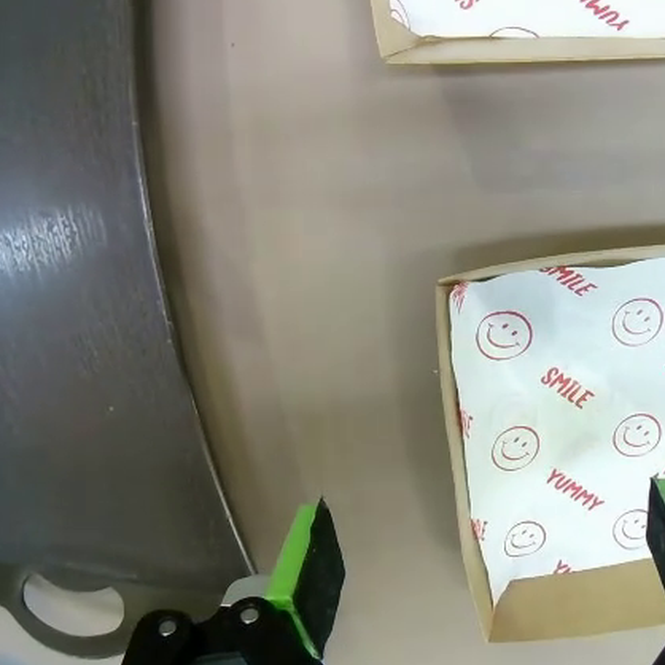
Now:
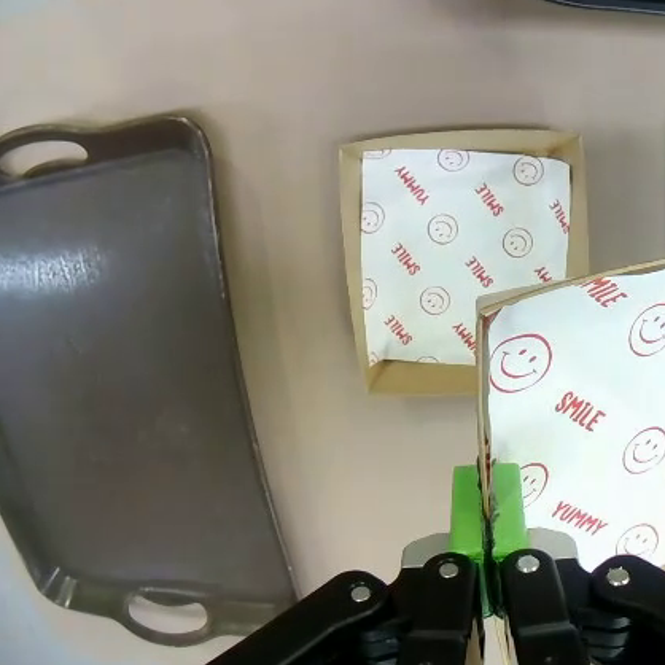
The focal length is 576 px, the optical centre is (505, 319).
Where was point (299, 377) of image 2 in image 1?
[253, 101]
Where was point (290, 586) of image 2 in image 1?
[245, 561]
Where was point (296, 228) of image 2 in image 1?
out of view
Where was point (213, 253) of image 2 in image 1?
out of view
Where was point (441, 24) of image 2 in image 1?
out of view
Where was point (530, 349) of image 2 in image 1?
moved
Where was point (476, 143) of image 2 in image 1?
out of view
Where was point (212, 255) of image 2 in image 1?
out of view
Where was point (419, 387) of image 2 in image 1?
[499, 59]
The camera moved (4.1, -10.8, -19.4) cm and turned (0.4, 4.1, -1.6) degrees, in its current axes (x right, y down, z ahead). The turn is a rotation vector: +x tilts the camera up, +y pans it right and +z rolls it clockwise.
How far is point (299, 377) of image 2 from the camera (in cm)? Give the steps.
In image 1: (253, 101)
Lens distortion: too large to triangulate
Estimated depth ≈ 35.2 cm
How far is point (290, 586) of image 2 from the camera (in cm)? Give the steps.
In image 1: (245, 561)
Lens distortion: too large to triangulate
Estimated depth ≈ 39.6 cm
